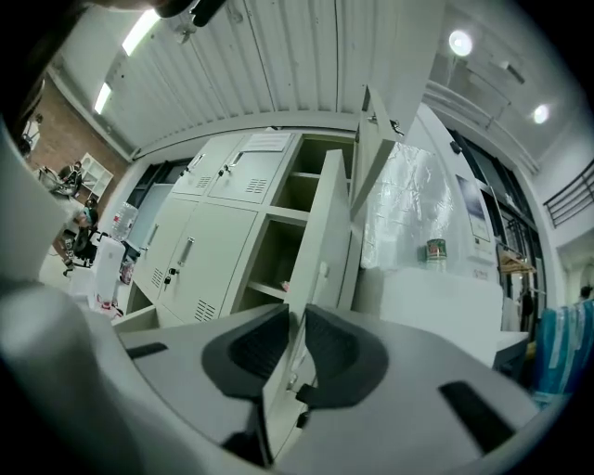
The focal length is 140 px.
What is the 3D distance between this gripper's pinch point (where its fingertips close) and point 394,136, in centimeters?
25.8

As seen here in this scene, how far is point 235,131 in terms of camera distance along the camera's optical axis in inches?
58.54

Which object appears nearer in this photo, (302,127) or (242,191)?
(242,191)

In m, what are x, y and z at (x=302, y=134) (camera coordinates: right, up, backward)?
(0.030, 0.471, -0.575)

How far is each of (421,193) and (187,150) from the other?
3145 mm

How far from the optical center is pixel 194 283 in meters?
0.376

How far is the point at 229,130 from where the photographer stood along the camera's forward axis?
4.849 feet

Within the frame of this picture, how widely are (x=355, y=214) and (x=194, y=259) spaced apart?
1.719 feet

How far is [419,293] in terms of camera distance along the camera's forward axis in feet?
0.756

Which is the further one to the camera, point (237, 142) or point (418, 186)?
point (237, 142)

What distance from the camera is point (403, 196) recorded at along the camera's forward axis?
450 millimetres

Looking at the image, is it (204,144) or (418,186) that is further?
(204,144)

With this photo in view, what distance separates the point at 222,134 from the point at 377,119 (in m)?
2.124

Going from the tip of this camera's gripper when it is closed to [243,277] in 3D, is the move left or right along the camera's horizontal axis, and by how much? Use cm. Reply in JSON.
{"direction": "left", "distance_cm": 14.0}

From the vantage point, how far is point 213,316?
0.331 m

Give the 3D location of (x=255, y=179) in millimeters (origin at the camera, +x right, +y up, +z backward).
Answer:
(-151, 210, -498)

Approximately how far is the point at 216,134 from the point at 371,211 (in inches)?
87.26

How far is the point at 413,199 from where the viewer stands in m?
0.438

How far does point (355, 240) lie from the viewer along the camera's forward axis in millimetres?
359

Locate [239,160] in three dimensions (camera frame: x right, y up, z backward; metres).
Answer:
(-0.252, 0.339, -0.563)

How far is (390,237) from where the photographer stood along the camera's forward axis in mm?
398

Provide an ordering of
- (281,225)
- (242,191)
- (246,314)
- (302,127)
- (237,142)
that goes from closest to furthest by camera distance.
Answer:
(246,314) → (242,191) → (281,225) → (237,142) → (302,127)

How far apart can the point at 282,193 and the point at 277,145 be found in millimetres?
249

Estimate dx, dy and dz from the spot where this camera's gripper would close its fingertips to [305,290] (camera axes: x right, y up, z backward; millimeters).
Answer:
(16, 5, -7)

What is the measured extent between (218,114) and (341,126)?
1692mm

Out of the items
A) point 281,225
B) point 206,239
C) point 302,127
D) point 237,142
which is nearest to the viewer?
point 206,239

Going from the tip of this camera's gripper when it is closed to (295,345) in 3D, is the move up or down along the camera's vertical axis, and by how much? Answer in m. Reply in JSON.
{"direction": "down", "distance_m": 0.044}
